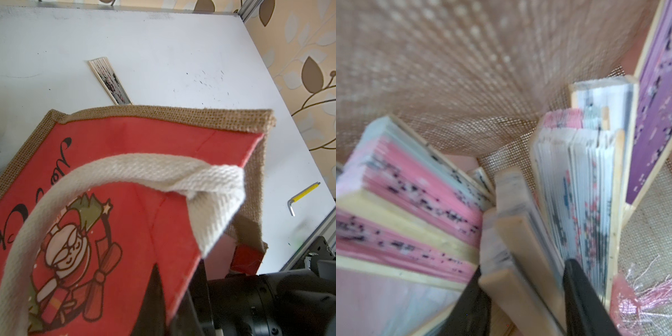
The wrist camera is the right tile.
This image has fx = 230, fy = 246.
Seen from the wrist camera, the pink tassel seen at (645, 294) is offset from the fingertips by 9.9 centimeters right.
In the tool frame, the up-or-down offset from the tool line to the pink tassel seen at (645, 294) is 10.1 centimeters down.
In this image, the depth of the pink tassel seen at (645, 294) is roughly 19.1 centimeters.
